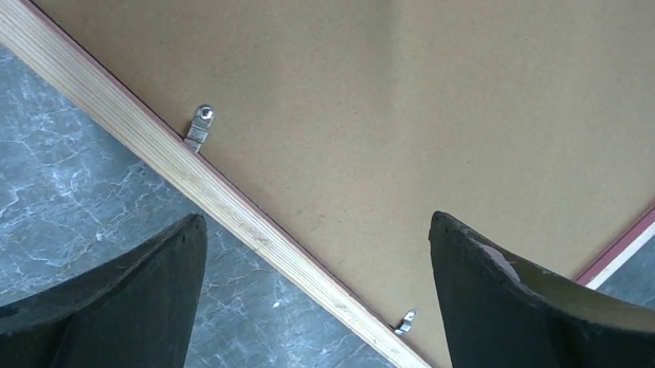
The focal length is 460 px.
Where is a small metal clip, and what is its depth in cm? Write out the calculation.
Position in the image: (198, 130)
Endpoints: (191, 148), (208, 105)
Size in pixels = √((208 − 191)² + (148 − 105)²) = 46 px
Actual size ≈ 2.1 cm
Depth = focal length × actual size ÷ size in pixels = 460 × 2.1 ÷ 46 = 21.0 cm
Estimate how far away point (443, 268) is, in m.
0.131
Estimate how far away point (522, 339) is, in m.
0.080
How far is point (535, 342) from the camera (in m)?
0.076
